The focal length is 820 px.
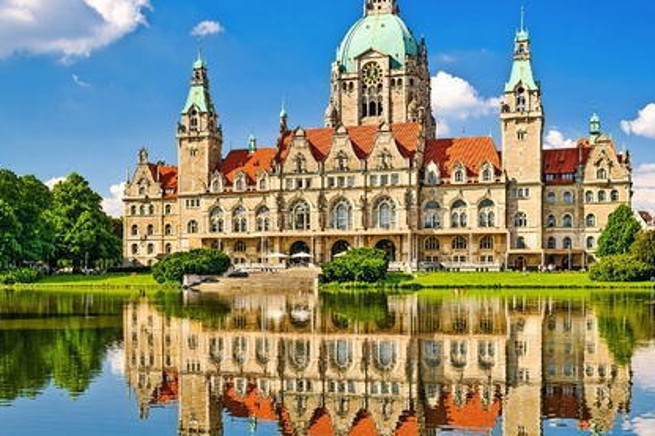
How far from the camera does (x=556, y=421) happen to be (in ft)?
45.0

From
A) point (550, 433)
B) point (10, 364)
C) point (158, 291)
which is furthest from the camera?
point (158, 291)

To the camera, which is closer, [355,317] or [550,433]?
[550,433]

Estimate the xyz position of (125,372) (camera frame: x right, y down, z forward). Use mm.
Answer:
(-4762, 3632, 19020)

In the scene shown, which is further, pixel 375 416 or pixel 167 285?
pixel 167 285

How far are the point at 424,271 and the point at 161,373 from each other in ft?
200

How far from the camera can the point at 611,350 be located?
2296 centimetres

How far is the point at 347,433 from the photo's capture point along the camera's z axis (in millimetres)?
12328

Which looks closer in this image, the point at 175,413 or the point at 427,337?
the point at 175,413

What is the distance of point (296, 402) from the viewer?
589 inches

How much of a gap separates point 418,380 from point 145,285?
2115 inches

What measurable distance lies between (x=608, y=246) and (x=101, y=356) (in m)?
61.2

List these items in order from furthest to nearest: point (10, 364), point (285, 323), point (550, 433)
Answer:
point (285, 323), point (10, 364), point (550, 433)

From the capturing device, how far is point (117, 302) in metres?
47.9

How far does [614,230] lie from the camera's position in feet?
245

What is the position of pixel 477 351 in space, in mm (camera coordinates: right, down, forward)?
(4070, 3644, 22421)

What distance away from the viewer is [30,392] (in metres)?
16.1

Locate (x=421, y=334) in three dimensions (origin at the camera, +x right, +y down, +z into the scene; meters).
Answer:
(3.06, 3.83, 27.00)

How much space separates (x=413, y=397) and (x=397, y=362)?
4652 mm

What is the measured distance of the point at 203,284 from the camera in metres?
67.5

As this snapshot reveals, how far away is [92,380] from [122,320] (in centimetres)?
1678

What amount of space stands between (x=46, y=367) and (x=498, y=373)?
424 inches

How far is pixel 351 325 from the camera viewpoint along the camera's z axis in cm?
3079
